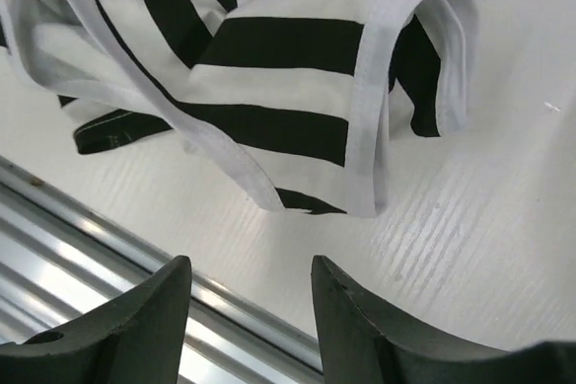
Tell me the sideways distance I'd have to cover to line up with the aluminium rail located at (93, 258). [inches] 4.3 in left
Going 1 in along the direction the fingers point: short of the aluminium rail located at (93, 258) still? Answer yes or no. Yes
